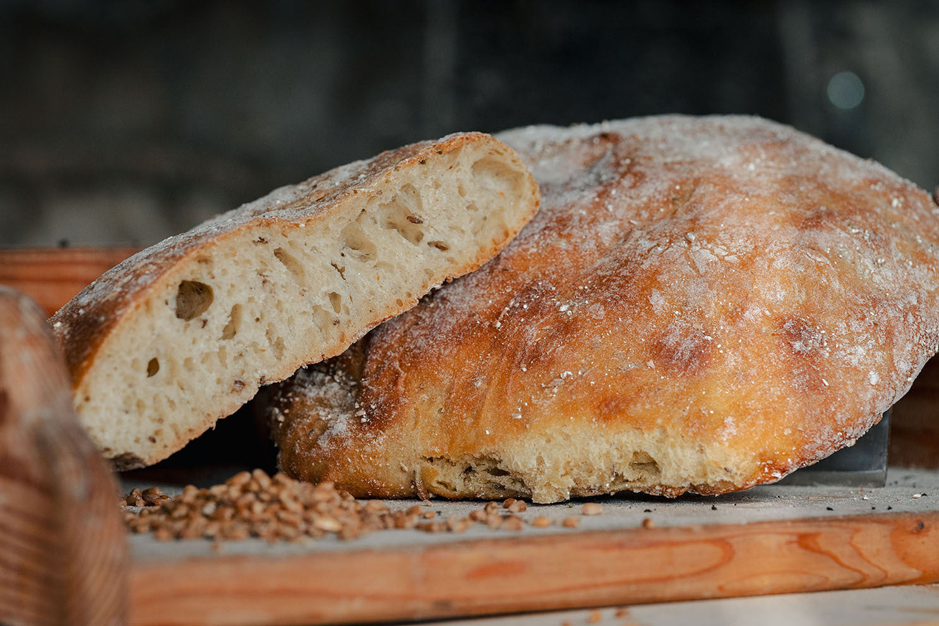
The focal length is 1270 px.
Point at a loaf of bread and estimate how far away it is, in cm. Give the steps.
Position in the image: (280, 287)
Endpoints: (73, 392), (520, 163)
Size in pixels = √((520 - 73)² + (392 - 163)²) = 502 px
True size ≈ 17.0 cm
Depth = focal length × true size / size in pixels = 1270 × 17.0 / 502 = 43.0 cm
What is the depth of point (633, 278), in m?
0.439
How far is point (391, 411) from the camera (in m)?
0.447
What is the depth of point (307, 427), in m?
0.466
